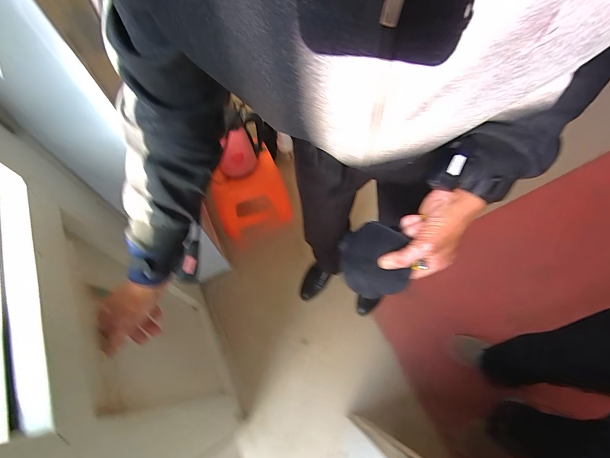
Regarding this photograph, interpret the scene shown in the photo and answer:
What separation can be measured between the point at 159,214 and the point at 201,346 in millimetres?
909

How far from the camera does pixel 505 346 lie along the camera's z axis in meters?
1.03

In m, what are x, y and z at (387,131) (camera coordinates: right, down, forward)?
(0.079, -0.094, 0.305)

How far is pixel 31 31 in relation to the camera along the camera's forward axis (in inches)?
27.21

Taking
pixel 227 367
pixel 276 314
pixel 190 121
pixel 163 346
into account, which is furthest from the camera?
pixel 276 314

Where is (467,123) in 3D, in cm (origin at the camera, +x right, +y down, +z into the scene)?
(15.9, -10.3, 30.9)

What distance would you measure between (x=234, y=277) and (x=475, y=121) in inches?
50.60

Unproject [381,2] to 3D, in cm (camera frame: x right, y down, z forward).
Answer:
(4.7, -13.9, 19.4)

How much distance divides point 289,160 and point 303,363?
96.4 cm

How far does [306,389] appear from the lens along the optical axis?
1.19m

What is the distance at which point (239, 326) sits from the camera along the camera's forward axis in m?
1.37

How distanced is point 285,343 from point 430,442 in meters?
0.63

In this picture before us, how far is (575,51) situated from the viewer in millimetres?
231

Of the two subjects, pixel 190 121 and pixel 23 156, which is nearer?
pixel 190 121

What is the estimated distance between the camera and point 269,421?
1128 millimetres

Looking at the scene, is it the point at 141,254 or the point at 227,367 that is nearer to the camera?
the point at 141,254

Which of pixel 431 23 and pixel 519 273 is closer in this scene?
pixel 431 23

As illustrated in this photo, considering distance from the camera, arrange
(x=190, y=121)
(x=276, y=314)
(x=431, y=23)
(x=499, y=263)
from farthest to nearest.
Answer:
(x=499, y=263)
(x=276, y=314)
(x=190, y=121)
(x=431, y=23)

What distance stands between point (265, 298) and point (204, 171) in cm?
109.7

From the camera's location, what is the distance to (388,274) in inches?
18.31

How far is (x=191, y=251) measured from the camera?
52.2 centimetres

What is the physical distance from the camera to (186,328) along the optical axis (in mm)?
1153

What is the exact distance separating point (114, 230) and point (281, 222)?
968 millimetres
